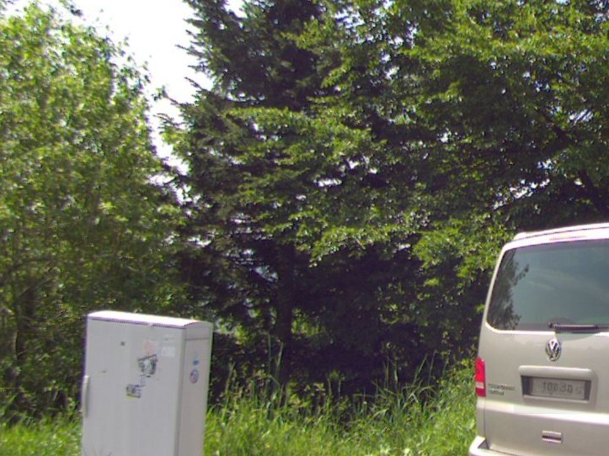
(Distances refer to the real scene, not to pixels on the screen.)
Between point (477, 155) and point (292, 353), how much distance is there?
14.4 feet

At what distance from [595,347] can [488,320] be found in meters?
1.14

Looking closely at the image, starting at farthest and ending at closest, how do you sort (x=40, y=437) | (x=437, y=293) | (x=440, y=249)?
(x=437, y=293) → (x=440, y=249) → (x=40, y=437)

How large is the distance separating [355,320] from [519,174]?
3.72m

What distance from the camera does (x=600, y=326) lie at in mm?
4808

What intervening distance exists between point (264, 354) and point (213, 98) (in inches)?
156

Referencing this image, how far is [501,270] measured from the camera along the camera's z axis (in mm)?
5768

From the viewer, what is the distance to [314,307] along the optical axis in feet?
49.2

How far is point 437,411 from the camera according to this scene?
7653 mm

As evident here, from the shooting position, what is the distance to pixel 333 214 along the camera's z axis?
10145mm

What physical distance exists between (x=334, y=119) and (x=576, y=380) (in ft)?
24.5

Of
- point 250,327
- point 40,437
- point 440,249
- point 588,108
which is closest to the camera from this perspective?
point 40,437

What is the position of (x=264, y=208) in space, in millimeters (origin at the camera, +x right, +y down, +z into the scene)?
(-499, -252, 11888)

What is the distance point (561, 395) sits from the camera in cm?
521

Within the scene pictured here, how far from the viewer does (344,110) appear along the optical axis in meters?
11.9

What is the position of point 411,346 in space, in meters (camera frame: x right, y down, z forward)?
(1.56, 1.67, 12.23)

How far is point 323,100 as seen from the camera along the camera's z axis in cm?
1231

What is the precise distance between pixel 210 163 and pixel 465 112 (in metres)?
4.39

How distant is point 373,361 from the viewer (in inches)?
554

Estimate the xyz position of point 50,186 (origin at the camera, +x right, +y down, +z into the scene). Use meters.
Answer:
(-2.79, -0.43, 10.31)

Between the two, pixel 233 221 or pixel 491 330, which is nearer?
pixel 491 330

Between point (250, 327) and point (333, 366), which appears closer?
point (333, 366)

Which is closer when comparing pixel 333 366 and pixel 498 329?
pixel 498 329
